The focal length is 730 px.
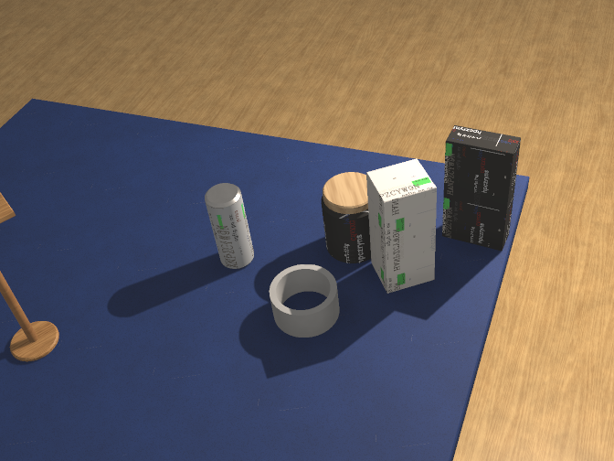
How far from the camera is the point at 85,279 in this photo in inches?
44.68

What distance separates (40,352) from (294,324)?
0.365m

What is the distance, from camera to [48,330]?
1056 millimetres

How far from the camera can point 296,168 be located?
4.196ft

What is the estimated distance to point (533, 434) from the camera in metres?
1.632

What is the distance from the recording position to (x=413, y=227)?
0.977 m

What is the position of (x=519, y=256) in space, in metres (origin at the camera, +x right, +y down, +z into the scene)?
(0.582, 0.071, 2.015)

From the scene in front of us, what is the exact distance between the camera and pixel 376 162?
4.163 ft

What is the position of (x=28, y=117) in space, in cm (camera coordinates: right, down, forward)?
(-57.2, -23.2, 148.9)

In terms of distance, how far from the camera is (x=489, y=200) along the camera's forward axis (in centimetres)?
103.4

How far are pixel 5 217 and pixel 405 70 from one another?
2114 mm

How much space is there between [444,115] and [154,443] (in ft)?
6.082

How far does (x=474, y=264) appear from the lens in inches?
42.35

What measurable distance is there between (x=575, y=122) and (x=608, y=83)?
0.261m

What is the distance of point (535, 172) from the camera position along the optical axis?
225.7cm

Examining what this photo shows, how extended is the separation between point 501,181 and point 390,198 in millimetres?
173

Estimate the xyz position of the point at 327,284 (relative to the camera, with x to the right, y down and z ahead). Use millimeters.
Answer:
(29, 77, 1033)
